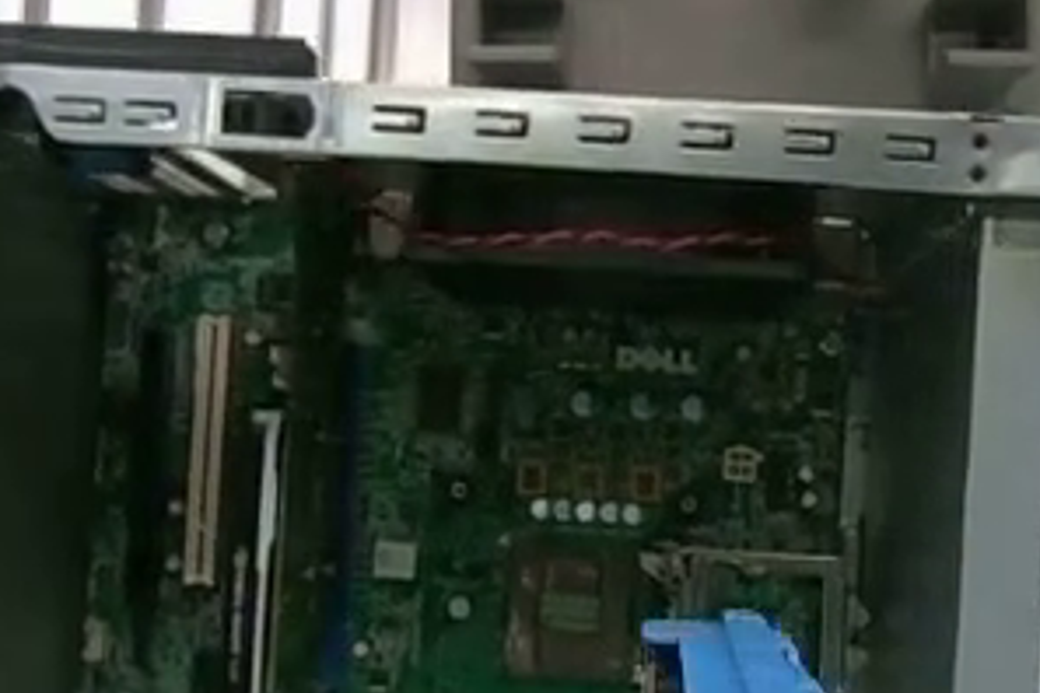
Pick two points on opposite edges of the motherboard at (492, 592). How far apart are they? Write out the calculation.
Real size ~ 24.4 cm
Edge pixels: (93, 564), (851, 618)
Size in pixels = sqrt((851 - 93)**2 + (618 - 564)**2) = 760 px
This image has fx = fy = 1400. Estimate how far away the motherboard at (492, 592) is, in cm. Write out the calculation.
Depth = focal length * real size / size in pixels = 1400 * 24.4 / 760 = 44.9 cm
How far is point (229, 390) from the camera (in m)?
0.442
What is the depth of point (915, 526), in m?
0.368
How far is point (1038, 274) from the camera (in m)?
0.313
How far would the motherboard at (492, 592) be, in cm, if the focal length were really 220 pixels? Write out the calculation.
Depth = focal length * real size / size in pixels = 220 * 24.4 / 760 = 7.1 cm
